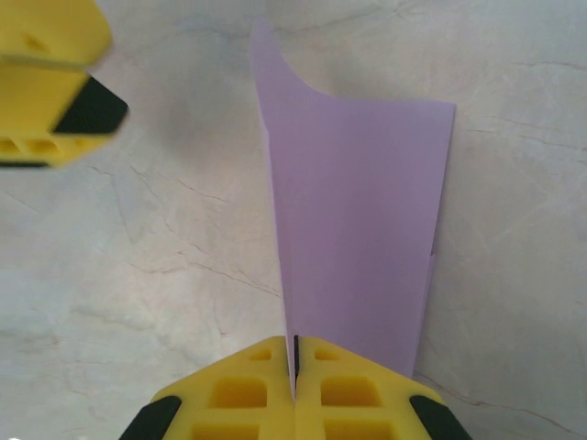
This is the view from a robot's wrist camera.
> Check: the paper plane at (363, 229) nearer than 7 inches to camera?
Yep
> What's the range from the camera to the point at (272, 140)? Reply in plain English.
The depth is 7.0 inches.
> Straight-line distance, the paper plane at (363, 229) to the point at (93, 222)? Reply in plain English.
They're about 6.7 inches apart.
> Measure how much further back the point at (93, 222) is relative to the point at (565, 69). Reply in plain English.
3.6 inches more distance.
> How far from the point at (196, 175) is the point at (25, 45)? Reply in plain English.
About 4.2 inches apart.
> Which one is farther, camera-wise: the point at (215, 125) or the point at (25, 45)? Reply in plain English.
That would be the point at (215, 125).
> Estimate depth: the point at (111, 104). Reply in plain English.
Around 5.4 inches.
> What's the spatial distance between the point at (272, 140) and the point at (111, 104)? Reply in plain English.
2.9 inches or so.
